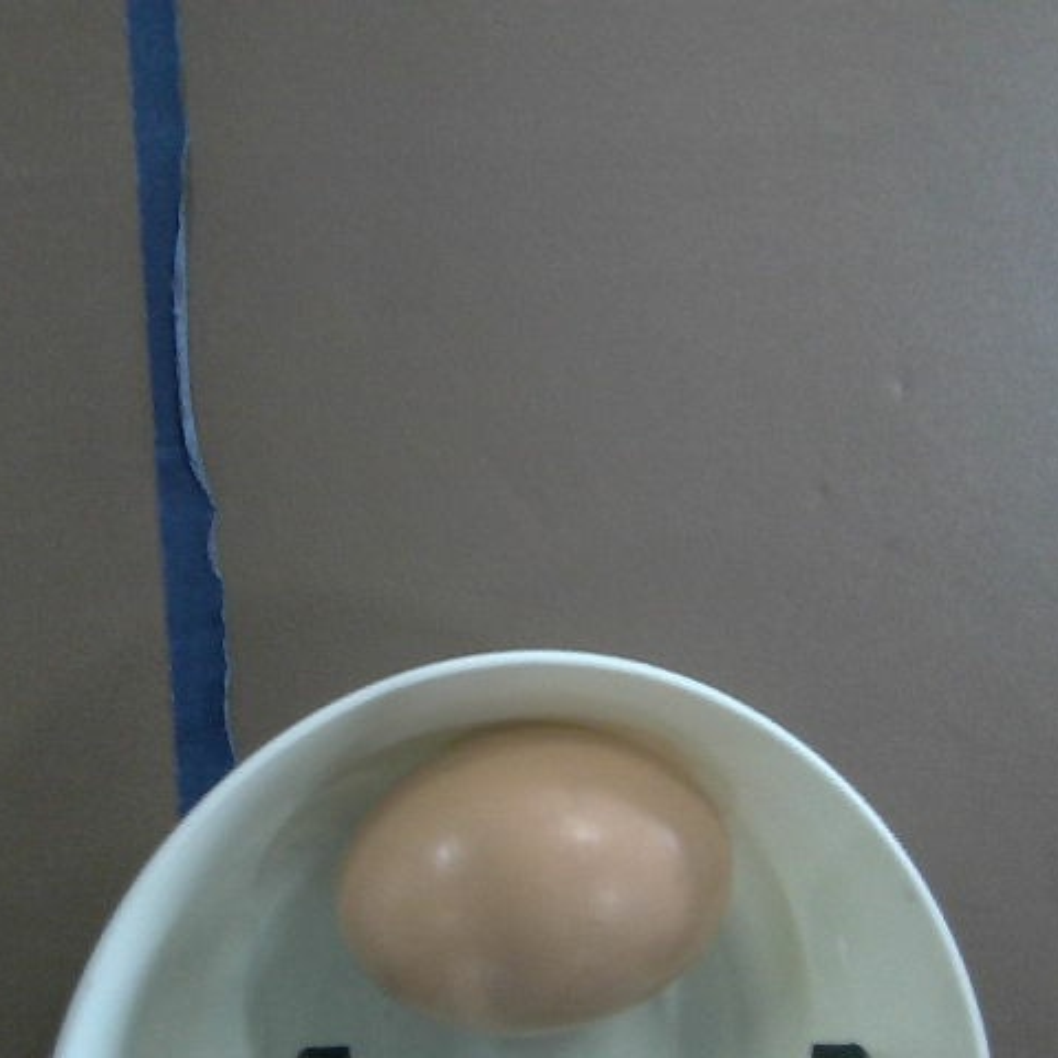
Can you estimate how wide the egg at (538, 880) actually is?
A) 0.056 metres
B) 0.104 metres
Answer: A
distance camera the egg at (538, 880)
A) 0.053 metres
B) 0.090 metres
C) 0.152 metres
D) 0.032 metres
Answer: C
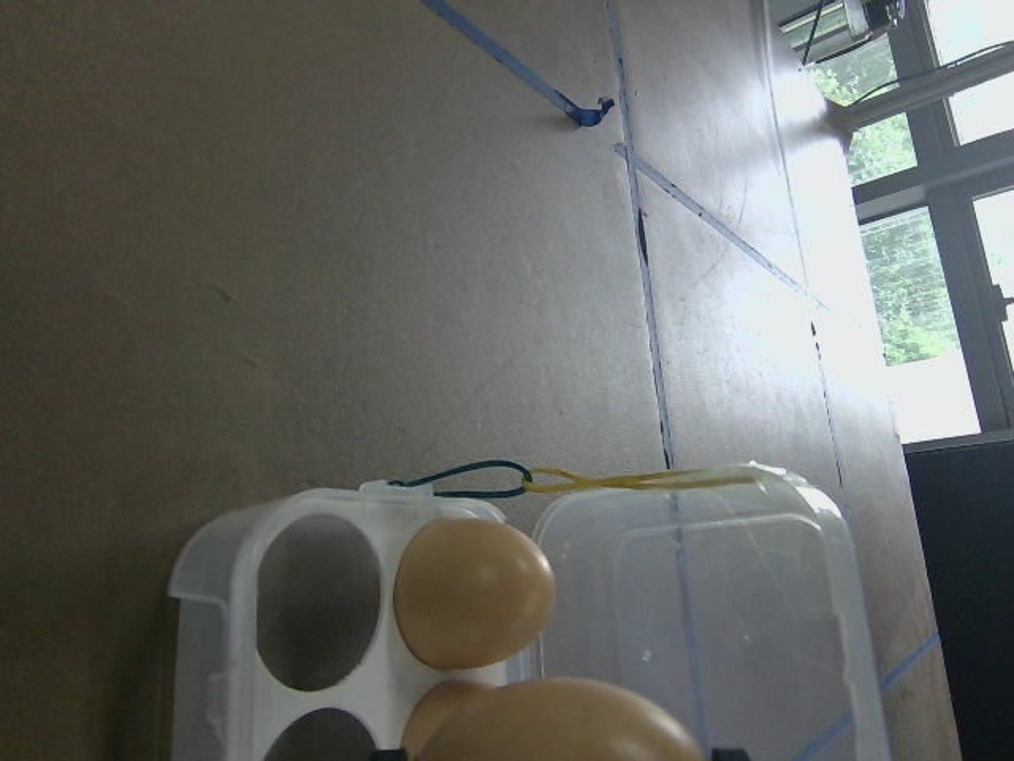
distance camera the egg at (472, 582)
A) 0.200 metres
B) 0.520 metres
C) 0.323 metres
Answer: A
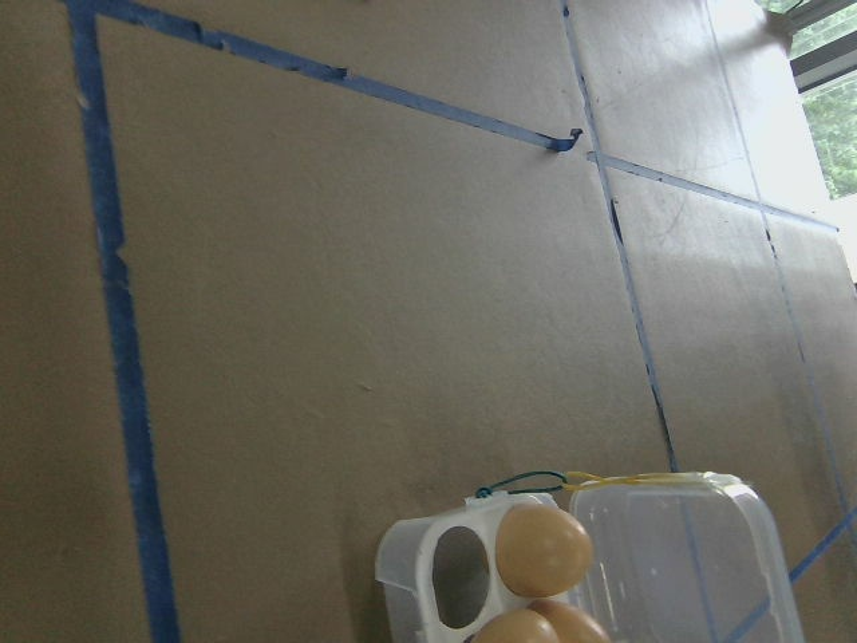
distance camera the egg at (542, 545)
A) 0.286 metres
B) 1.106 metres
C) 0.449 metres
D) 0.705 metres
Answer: A
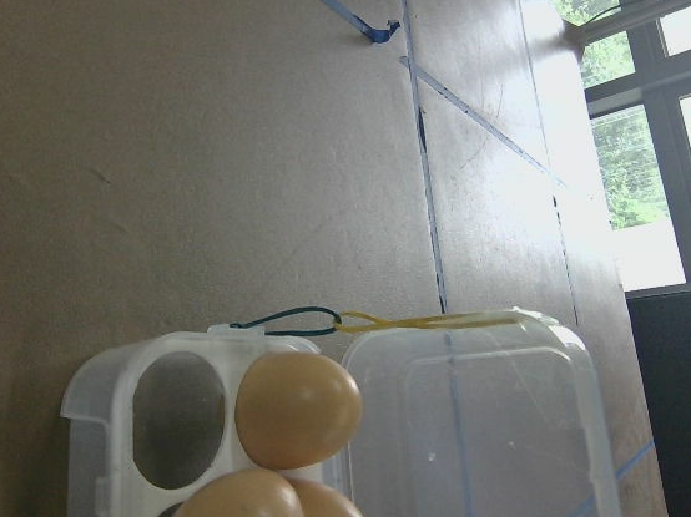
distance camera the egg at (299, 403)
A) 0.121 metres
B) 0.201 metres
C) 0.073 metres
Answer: B
